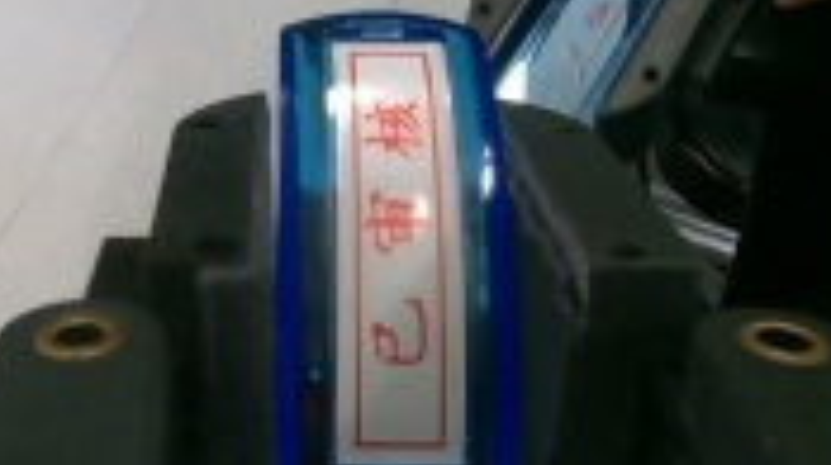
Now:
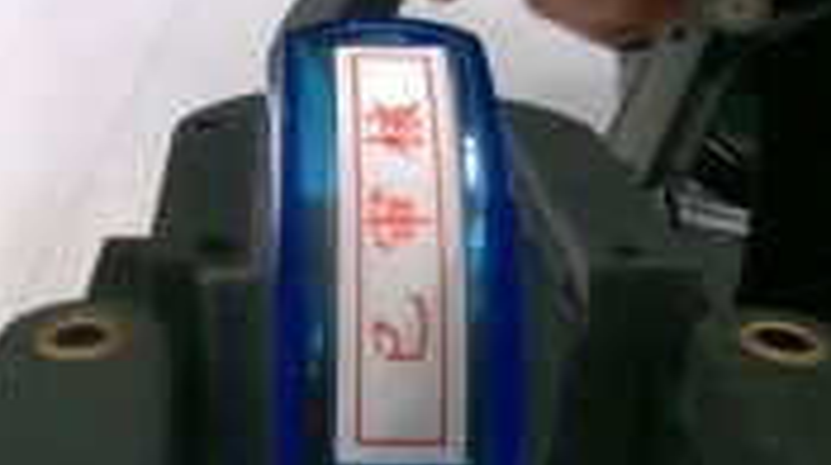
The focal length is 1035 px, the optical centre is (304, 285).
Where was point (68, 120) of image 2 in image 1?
[50, 69]
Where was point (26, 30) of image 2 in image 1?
out of view
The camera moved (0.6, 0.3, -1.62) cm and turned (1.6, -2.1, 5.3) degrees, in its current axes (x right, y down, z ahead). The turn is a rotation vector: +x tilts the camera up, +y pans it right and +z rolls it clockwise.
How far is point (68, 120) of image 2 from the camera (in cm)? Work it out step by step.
Match in image 1: (50, 69)
Lens distortion: small
With the camera's turn undone = (50, 69) rotated by (-1.6, 2.1, -5.3) degrees = (74, 123)
Shift in x = 74 - 68 = 6 px, too small to triangulate
Depth ≈ 39.7 cm
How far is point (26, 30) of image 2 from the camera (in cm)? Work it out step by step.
Match in image 1: out of view, so can't triangulate
Depth ≈ 43.4 cm
